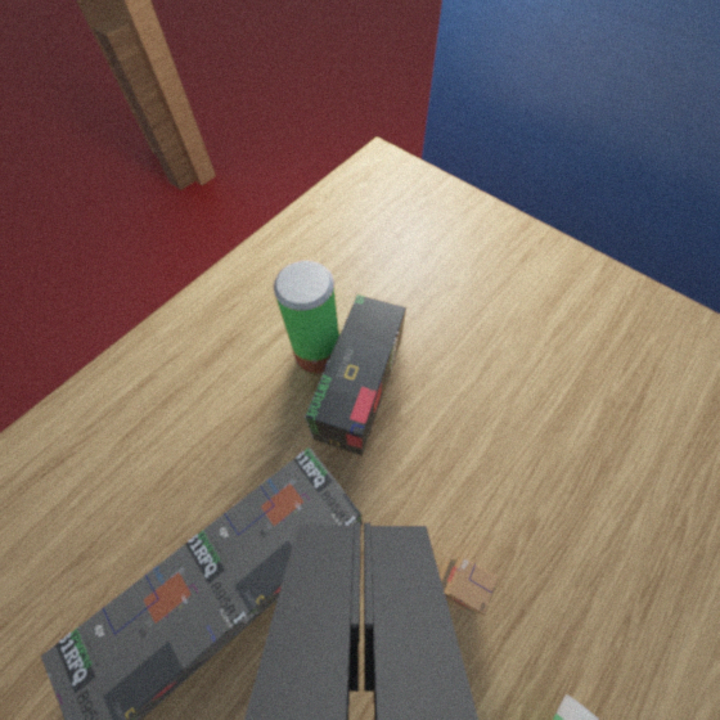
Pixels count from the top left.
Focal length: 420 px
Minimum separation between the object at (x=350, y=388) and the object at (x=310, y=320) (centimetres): 0.5
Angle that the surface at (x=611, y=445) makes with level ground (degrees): 0
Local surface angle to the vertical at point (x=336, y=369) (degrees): 90
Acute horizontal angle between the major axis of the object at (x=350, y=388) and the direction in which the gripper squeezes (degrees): 71
